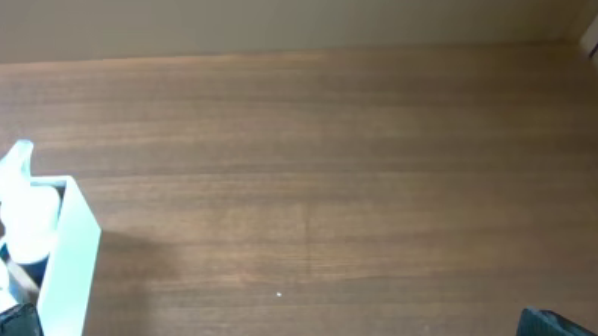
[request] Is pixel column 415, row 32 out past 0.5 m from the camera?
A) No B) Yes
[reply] B
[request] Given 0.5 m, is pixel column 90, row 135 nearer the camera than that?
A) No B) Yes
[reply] A
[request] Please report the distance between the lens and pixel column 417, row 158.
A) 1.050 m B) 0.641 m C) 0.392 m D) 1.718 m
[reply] B
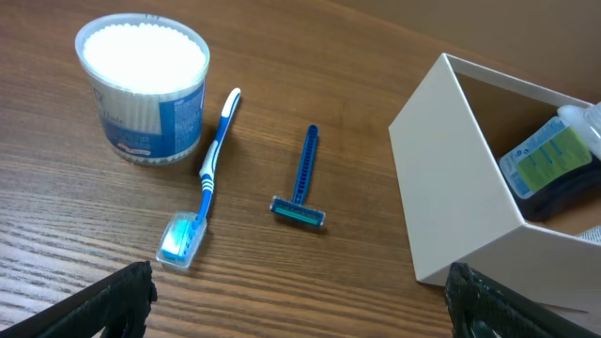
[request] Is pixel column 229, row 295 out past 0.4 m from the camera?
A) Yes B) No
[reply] B
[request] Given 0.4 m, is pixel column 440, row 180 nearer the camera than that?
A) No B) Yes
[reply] B
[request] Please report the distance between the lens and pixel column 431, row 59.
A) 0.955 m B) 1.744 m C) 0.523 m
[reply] C
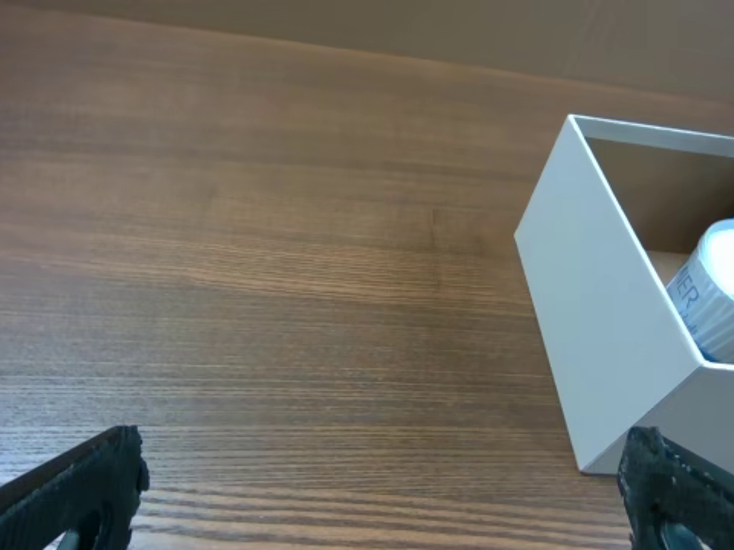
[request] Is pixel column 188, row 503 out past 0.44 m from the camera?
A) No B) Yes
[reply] A
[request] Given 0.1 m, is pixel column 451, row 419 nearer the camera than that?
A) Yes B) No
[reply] B
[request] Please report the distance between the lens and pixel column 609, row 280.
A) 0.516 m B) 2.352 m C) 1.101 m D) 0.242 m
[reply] D
